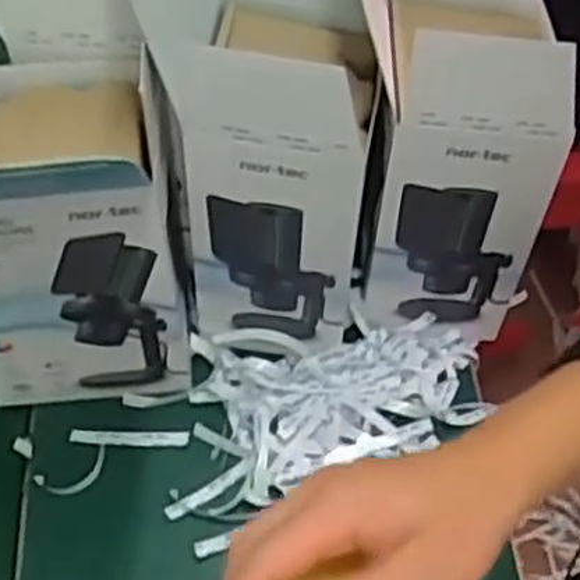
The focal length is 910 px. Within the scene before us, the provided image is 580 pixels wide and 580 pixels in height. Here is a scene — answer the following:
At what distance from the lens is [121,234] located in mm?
570

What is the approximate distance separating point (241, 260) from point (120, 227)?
11.5 centimetres

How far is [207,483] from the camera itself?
2.243 ft

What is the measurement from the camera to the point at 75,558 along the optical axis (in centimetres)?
71.2

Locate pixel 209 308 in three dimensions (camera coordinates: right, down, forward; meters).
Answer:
(-0.062, 0.015, 0.719)

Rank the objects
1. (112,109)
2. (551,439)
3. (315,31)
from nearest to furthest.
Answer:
(551,439)
(112,109)
(315,31)

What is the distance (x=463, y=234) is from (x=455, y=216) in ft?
0.064

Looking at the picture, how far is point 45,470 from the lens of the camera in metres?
0.682

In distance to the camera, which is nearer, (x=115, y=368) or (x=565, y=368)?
(x=565, y=368)

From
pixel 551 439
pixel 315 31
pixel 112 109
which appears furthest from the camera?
pixel 315 31

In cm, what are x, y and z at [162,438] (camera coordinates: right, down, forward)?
(-9.6, 11.3, 70.1)

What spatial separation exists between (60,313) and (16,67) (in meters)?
0.161

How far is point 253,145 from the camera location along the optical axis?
0.561m

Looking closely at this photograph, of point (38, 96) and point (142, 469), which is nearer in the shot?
point (38, 96)

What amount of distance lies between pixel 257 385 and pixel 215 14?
278 mm

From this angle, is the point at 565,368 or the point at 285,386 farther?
the point at 285,386

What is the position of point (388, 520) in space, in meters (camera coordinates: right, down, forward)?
(0.040, 0.094, 0.368)

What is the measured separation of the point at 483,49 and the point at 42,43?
0.285 meters

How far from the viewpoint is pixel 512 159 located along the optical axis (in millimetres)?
586

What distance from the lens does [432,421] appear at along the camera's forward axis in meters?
0.690

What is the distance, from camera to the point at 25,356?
2.177 ft

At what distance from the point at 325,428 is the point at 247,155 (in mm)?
229

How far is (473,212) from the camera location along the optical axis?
0.630 meters
